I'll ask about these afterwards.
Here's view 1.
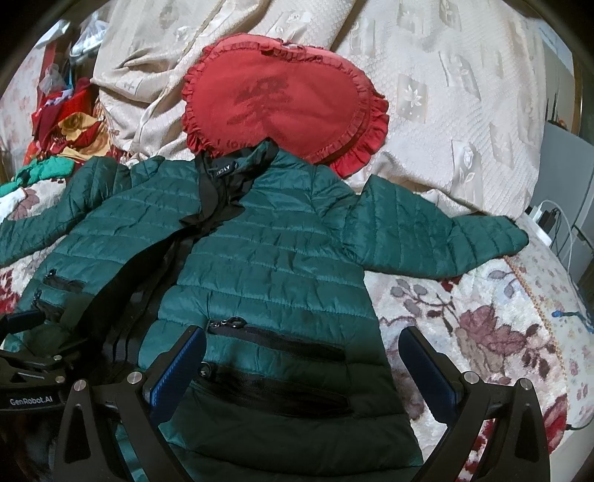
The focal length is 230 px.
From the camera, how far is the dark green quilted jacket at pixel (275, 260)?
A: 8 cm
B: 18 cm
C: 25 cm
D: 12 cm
C
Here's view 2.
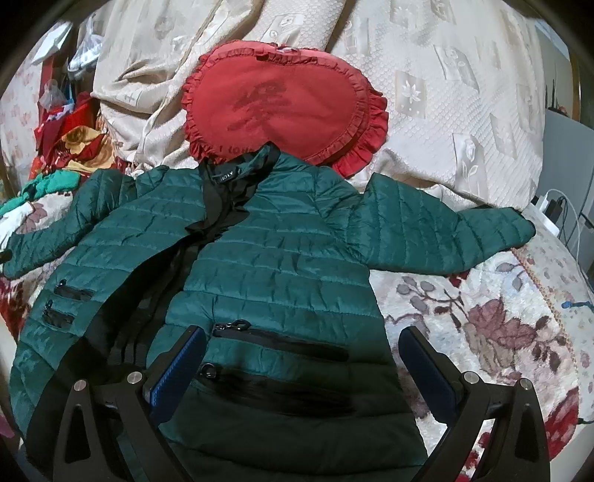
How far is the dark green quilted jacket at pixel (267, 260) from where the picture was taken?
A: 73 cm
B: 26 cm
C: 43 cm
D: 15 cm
B
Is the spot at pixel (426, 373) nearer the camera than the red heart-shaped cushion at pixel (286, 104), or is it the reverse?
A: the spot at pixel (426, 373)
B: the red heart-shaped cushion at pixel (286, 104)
A
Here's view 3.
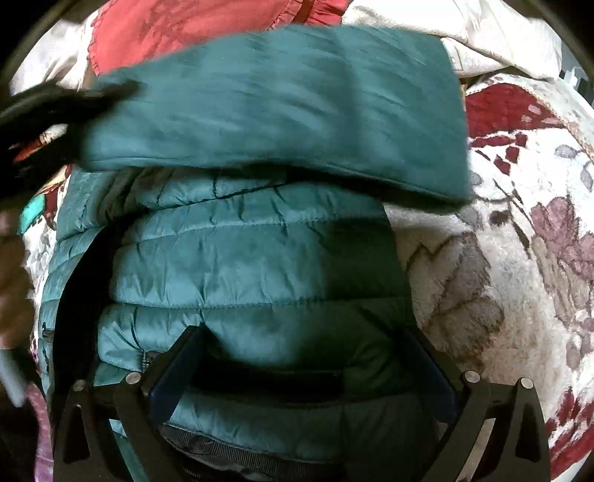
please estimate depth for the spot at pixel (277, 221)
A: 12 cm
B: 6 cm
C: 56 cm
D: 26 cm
A
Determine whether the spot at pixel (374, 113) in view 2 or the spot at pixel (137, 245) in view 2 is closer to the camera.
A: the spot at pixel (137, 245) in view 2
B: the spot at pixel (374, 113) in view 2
A
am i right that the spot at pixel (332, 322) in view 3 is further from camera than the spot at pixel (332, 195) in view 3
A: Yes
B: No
B
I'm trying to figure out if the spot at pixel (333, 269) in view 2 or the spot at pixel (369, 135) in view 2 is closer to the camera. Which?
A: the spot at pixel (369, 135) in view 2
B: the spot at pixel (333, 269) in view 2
B
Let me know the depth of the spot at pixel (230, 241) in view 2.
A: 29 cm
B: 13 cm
A
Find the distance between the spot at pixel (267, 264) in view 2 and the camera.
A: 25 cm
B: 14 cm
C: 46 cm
A
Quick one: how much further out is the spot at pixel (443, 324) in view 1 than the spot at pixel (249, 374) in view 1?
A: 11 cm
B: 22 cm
A
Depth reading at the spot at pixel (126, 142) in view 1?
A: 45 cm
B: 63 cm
A
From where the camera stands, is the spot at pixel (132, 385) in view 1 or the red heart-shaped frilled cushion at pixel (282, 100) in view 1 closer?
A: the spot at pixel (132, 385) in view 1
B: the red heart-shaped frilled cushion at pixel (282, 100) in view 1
A
